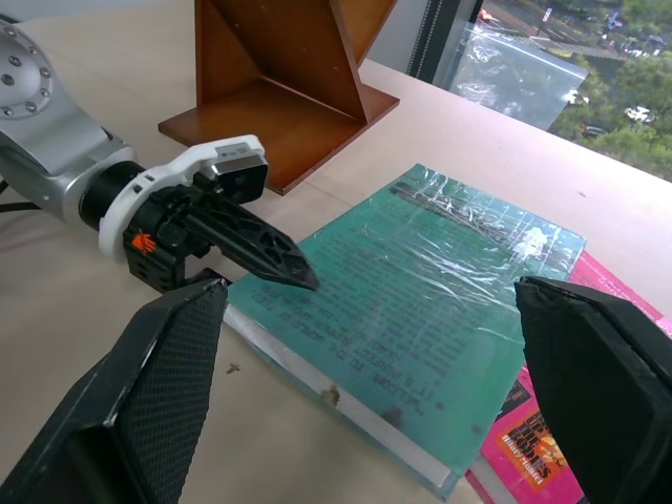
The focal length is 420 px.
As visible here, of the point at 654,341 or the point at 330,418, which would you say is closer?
the point at 654,341

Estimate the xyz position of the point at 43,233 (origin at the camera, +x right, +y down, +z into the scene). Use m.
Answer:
(-0.206, -0.013, 0.294)

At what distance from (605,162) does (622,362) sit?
645 millimetres

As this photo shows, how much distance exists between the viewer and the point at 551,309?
0.273 ft

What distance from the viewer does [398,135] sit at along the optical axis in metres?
0.518

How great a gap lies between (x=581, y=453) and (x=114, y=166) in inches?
10.58

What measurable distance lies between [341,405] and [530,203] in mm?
336

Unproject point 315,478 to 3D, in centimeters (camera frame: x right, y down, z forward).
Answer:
(-0.8, 12.2, 22.0)

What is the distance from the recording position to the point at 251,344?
0.263 m

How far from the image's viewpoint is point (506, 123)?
0.619 meters

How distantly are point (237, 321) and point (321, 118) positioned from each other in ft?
1.027

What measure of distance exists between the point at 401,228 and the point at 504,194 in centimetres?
15.8

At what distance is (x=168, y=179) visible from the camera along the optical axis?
248 mm

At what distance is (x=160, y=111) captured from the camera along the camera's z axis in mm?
455

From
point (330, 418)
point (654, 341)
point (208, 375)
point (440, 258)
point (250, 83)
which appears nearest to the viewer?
point (654, 341)

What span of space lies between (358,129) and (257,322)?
1.002 ft

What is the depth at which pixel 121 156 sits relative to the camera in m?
0.261

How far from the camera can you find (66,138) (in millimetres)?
241

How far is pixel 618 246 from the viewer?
0.429 m

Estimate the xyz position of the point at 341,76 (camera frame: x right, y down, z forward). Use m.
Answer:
(0.012, -0.186, 0.438)

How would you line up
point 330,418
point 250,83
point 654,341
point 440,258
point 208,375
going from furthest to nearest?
point 250,83, point 440,258, point 330,418, point 208,375, point 654,341

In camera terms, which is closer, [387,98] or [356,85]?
[356,85]
